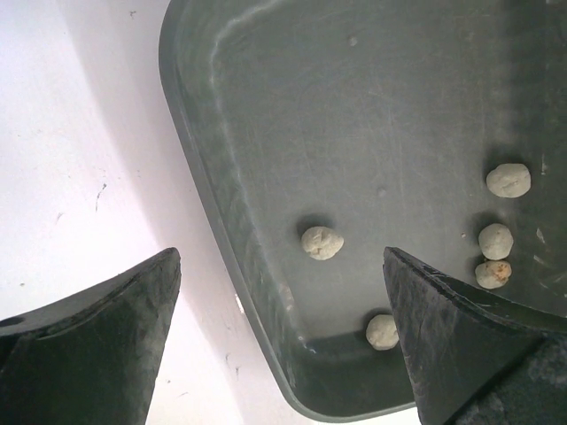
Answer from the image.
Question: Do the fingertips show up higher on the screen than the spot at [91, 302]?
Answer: Yes.

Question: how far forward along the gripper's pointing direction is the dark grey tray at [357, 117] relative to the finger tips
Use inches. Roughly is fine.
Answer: Estimated 6 in.

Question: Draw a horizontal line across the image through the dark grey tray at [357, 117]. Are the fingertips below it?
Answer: Yes.

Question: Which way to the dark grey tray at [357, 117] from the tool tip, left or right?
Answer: The answer is right.

